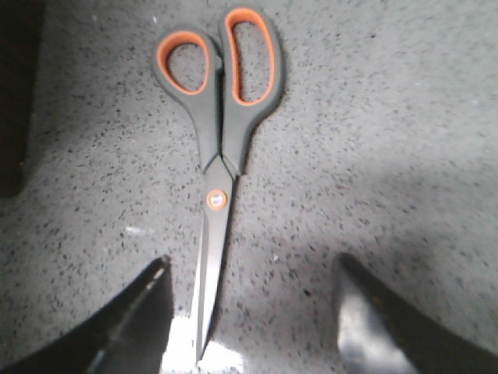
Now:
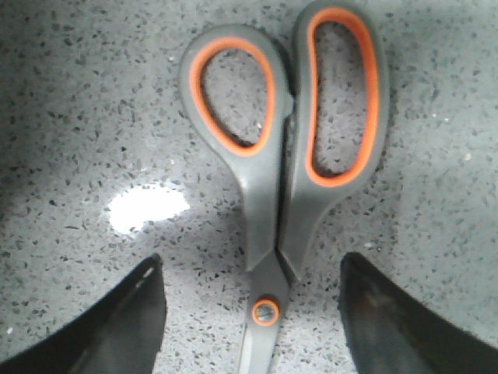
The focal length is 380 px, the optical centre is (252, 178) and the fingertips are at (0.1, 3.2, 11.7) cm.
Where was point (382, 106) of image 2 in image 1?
[277, 54]
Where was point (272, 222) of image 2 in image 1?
[215, 135]
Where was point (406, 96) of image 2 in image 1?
[296, 54]
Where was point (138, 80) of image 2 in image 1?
[128, 70]
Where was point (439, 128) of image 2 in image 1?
[321, 70]
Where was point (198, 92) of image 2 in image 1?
[163, 65]
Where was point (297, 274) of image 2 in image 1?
[237, 168]
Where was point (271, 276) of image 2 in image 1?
[218, 172]
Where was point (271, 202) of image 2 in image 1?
[213, 122]
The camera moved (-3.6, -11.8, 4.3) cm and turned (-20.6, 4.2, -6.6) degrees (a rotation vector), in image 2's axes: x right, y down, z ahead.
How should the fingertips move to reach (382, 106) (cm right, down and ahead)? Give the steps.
Same point in image 1: (277, 54)
Lens distortion: small
Without the rotation = (277, 54) rotated by (20.6, -4.2, 6.6) degrees = (277, -122)
Parallax in y = -122 - 106 = -228 px
Pixels from centre = -122 - 178 = -300 px
Depth = (focal length * move down - pixels from centre * move ahead) / parallax = (380 * (-11.8) - (-300) * 4.3) / (-228) = (-4484 - (-1290)) / (-228) = -3194 / (-228) = 14.0 cm
Right of the camera = (x - centre x) * depth / focal length = (382 - 252) * 14.0 / 380 = 4.8 cm
Down from the camera = (y - centre y) * depth / focal length = (106 - 178) * 14.0 / 380 = -2.7 cm
Offset = (right, down, depth) - fingertips = (4.8, -2.7, 14.0) - (0.1, 3.2, 11.7) = (4.7, -5.9, 2.3) cm
Is that point where the fingertips would close? no
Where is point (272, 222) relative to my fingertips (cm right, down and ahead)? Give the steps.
Same point in image 1: (215, 135)
Lens distortion: small
Without the rotation = (215, 135) rotated by (20.6, -4.2, 6.6) degrees = (195, -24)
Parallax in y = -24 - 222 = -246 px
Pixels from centre = -24 - 178 = -202 px
Depth = (focal length * move down - pixels from centre * move ahead) / parallax = (380 * (-11.8) - (-202) * 4.3) / (-246) = (-4484 - (-868.6)) / (-246) = -3615.4 / (-246) = 14.7 cm
Right of the camera = (x - centre x) * depth / focal length = (272 - 252) * 14.7 / 380 = 0.8 cm
Down from the camera = (y - centre y) * depth / focal length = (222 - 178) * 14.7 / 380 = 1.7 cm
Offset = (right, down, depth) - fingertips = (0.8, 1.7, 14.7) - (0.1, 3.2, 11.7) = (0.7, -1.5, 3.0) cm
Is that point where the fingertips would close? no
